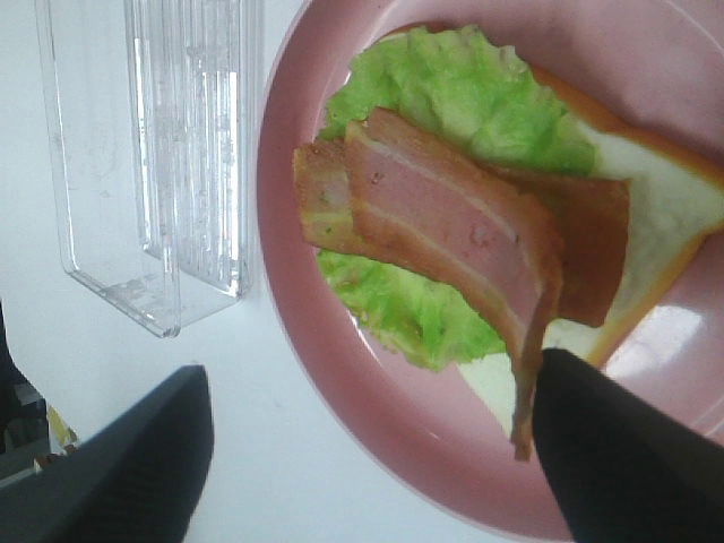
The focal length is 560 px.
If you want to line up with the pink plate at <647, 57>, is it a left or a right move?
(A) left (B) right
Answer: B
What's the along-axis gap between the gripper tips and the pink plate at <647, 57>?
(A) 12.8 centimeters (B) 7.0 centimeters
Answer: B
